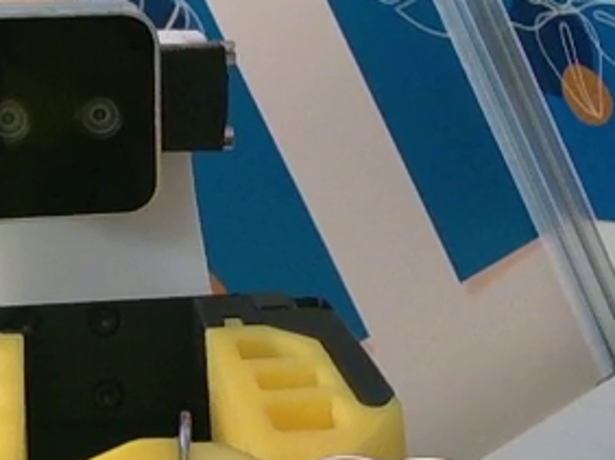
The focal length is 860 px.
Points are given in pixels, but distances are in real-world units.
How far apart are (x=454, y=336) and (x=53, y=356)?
758 millimetres

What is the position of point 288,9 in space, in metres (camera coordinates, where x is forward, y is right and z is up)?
(0.807, -0.018, 0.208)

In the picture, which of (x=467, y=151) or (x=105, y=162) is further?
(x=467, y=151)

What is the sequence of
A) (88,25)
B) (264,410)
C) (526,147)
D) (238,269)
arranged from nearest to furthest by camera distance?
(264,410)
(88,25)
(238,269)
(526,147)

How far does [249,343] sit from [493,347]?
2.571ft

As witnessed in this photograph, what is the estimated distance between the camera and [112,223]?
0.18 meters

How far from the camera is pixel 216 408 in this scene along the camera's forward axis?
0.14 metres

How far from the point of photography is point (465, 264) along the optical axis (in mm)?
891

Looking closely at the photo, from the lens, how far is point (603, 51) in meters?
0.76

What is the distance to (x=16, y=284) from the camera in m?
0.18

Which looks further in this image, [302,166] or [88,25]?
[302,166]

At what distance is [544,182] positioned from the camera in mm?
888

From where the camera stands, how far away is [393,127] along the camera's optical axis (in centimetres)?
85.2

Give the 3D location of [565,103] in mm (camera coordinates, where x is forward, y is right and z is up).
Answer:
(838, 238, 119)

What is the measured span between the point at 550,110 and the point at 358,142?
0.19 meters

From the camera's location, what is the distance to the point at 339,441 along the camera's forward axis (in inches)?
4.88

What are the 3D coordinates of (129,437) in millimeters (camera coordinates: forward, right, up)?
(168, -35, -41)

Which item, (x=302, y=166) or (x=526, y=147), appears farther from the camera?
(x=526, y=147)

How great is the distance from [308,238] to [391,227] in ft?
0.28

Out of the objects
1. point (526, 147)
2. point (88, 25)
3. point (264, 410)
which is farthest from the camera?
point (526, 147)

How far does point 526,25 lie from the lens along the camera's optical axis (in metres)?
0.82

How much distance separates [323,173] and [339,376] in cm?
69.2
